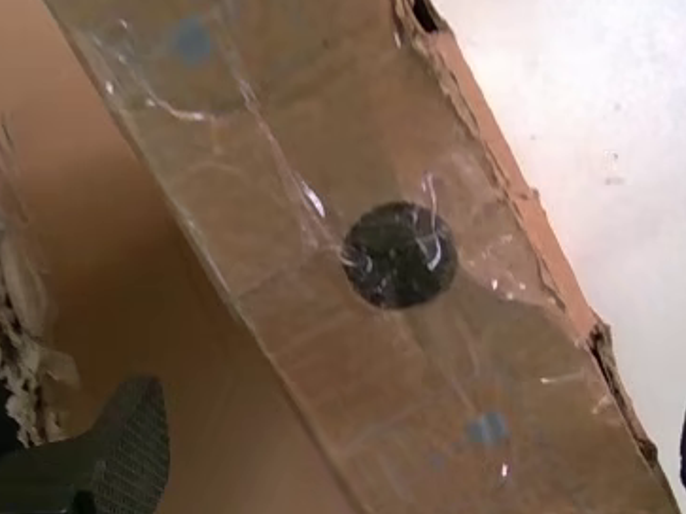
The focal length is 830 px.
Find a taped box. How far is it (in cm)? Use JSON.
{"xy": [256, 31], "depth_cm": 12.9}
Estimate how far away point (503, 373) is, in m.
0.14
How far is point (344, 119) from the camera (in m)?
0.13
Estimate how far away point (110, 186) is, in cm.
26.5
